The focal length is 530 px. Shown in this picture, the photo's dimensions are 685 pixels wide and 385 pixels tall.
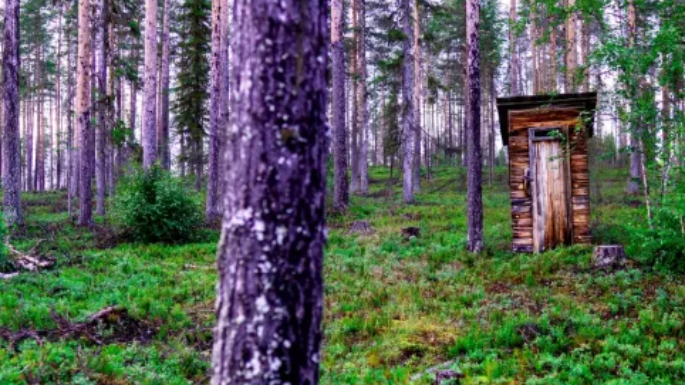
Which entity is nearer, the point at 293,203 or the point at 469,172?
the point at 293,203

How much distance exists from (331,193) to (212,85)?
7.32 metres

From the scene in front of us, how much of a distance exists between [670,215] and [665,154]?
130 centimetres

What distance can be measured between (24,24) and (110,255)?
3277cm

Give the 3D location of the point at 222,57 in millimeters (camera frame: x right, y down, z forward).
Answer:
(-4474, -5049, 20334)

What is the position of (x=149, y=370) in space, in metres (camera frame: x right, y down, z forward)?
(-2.31, 2.15, 6.43)

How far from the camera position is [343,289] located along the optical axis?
36.1ft

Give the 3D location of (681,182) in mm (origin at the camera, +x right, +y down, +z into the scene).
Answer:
(7140, -213, 10667)

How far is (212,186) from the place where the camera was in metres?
20.0

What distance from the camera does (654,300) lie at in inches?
349

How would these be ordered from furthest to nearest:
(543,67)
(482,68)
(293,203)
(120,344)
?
(482,68)
(543,67)
(120,344)
(293,203)

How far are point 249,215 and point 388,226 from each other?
15.7 metres

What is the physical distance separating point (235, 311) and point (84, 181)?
19953 millimetres

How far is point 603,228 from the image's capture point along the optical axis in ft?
51.4

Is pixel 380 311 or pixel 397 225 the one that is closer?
pixel 380 311

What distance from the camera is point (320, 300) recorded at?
2806 millimetres

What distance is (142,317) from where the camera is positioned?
883 centimetres

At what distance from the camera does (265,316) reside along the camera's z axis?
268 centimetres

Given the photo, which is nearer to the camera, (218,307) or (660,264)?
(218,307)

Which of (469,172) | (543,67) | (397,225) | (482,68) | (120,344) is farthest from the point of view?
(482,68)

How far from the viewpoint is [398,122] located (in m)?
33.3

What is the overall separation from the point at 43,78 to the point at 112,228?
35.2m

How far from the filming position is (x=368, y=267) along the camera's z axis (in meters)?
12.8
